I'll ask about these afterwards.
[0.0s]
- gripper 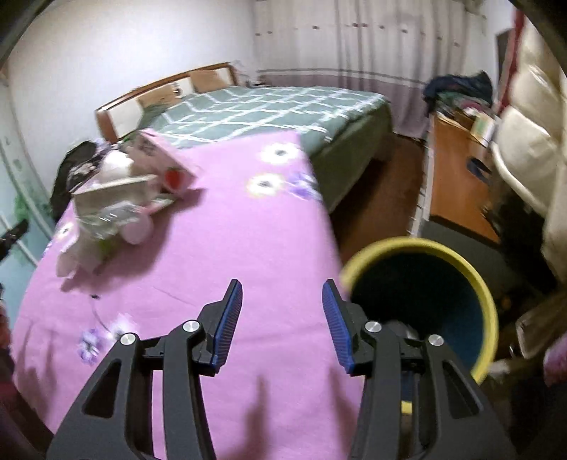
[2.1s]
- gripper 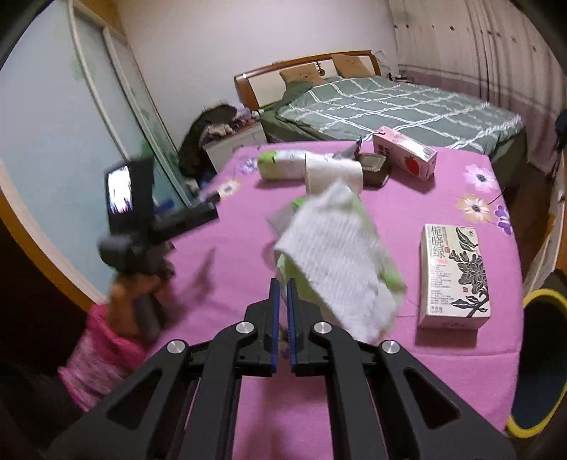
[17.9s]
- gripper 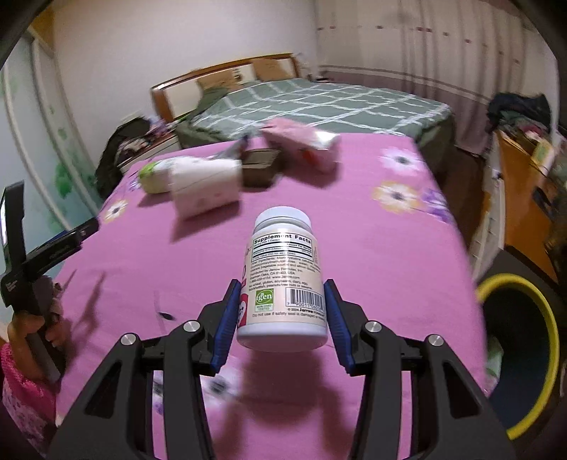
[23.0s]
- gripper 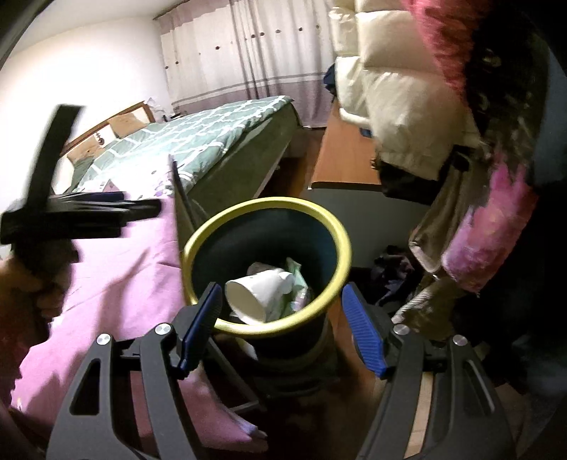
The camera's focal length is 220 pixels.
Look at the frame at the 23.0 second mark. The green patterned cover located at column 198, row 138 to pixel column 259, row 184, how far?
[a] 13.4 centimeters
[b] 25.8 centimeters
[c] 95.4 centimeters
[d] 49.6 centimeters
d
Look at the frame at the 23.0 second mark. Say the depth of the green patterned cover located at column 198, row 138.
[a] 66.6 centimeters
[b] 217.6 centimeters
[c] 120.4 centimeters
c
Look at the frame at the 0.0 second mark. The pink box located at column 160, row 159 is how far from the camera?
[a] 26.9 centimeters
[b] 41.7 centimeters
a
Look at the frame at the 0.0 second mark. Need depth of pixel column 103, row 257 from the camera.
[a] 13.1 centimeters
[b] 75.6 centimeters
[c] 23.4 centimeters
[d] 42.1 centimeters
c
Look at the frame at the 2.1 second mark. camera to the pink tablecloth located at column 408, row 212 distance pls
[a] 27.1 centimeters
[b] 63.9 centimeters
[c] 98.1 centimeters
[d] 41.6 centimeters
a
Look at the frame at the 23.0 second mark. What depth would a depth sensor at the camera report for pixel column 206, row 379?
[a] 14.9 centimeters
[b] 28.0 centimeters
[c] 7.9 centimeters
a
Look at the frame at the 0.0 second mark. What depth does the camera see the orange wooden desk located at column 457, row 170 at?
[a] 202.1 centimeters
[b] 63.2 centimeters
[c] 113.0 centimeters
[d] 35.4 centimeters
b
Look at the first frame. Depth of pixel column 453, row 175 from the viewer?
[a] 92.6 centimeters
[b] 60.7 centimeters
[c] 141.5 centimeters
b
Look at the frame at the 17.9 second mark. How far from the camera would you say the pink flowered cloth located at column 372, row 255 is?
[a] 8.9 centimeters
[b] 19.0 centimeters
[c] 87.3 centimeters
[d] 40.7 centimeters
b
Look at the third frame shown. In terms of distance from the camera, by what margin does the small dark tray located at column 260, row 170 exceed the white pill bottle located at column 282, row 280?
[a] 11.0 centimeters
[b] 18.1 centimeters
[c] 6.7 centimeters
b
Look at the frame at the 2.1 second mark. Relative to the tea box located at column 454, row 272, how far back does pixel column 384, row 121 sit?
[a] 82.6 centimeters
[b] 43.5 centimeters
a
